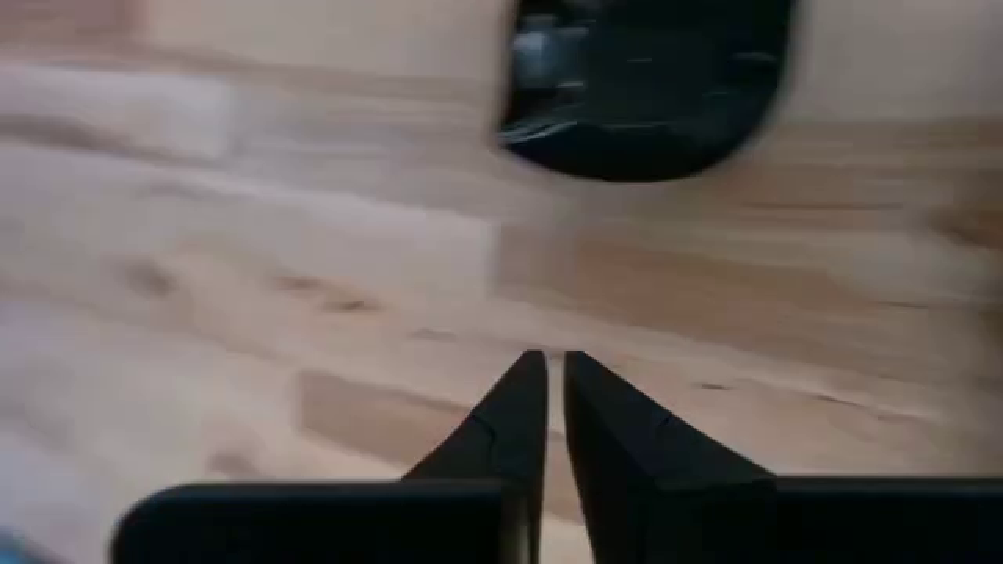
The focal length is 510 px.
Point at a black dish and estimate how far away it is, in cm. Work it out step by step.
Location: (651, 94)
Edges: (506, 90), (778, 90)
Size in the image = 778 - 506 = 272 px
Actual size ≈ 8.7 cm
Depth = focal length * actual size / size in the image = 510 * 8.7 / 272 = 16.3 cm
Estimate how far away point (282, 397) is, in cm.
27.8
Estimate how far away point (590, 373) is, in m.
0.091
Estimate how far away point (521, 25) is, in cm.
17.7
